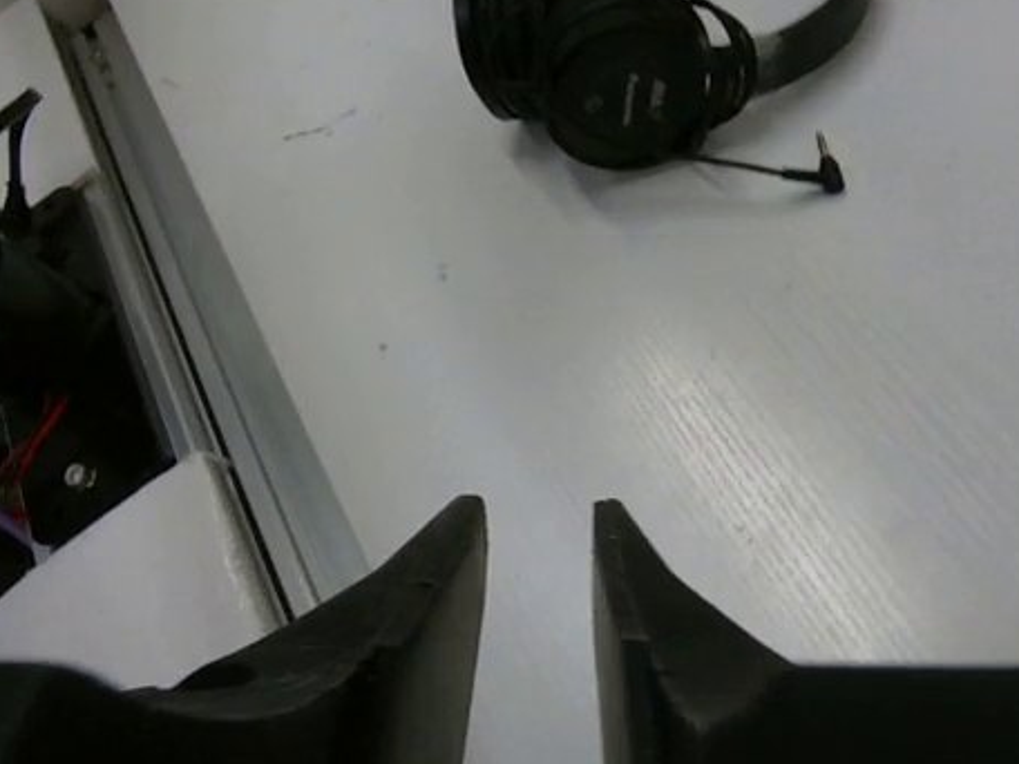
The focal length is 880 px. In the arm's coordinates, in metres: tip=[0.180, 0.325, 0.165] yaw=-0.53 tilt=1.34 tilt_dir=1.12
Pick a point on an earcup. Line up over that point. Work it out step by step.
Earcup: at (631, 56)
Going straight down, the gripper lands at: (707, 664)
Offset right in the image ≈ -0.003 m
Offset up in the image ≈ 0.200 m
Image right, in the arm's axes = (cos(yaw), sin(yaw)) = (cos(-0.53), sin(-0.53)) = (0.863, -0.506)
Image up, in the arm's axes = (-sin(yaw), cos(yaw)) = (0.506, 0.863)
Move = offset right × image right + offset up × image up = -0.003 × (0.863, -0.506) + 0.200 × (0.506, 0.863) = (0.099, 0.174) m
Target = tip + move = (0.180, 0.325) + (0.099, 0.174) = (0.279, 0.499) m
Length of the move = √(0.099² + 0.174²) = 0.200 m
Already lined up (within 0.02 m)? 0.200 ≥ 0.02, so no
